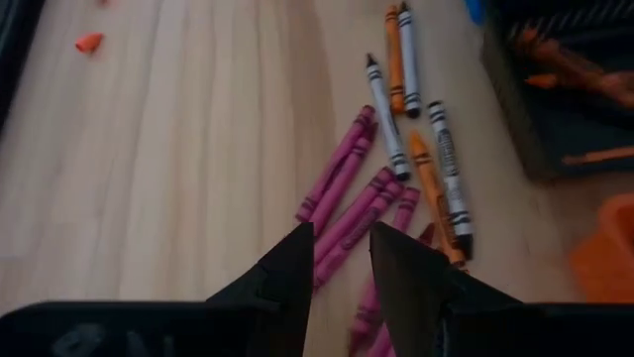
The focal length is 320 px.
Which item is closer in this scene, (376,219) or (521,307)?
(521,307)

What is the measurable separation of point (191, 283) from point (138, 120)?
0.435 ft

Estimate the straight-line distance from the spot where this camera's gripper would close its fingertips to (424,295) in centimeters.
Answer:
4.5

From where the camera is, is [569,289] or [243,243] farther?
[243,243]

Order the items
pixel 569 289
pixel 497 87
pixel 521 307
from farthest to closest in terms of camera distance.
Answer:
1. pixel 497 87
2. pixel 569 289
3. pixel 521 307

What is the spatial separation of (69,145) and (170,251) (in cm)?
13.1

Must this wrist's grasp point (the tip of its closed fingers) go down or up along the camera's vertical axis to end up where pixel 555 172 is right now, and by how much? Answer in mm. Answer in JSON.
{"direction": "up", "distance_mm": 23}

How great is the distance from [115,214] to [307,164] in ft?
0.444

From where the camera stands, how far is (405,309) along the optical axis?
7.6 centimetres

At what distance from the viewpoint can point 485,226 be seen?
0.167 m

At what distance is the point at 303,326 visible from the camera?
0.246 ft

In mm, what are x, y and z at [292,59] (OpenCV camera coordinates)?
(-19, -87, 230)

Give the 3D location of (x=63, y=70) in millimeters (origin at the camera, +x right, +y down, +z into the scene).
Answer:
(-222, -96, 276)

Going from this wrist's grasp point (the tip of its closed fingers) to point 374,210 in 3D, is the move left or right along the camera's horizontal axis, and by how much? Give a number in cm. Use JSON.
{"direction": "right", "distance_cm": 2.0}

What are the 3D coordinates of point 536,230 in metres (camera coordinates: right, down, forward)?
(0.111, 0.025, 0.162)

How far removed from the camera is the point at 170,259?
19.6 centimetres

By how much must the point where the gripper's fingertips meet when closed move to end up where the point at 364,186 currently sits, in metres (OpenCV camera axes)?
(0.016, -0.016, 0.078)

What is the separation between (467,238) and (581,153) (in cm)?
7.8

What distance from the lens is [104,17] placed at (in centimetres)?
29.0

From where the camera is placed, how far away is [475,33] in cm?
20.8

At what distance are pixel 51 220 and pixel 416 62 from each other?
10.77 inches

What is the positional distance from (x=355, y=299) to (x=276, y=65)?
16.6cm

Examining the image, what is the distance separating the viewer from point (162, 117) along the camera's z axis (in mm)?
236

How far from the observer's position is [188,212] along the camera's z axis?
0.670 ft

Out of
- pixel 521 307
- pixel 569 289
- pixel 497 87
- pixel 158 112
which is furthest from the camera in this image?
pixel 158 112

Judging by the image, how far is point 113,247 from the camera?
0.677 feet

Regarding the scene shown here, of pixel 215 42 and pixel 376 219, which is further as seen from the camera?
pixel 215 42
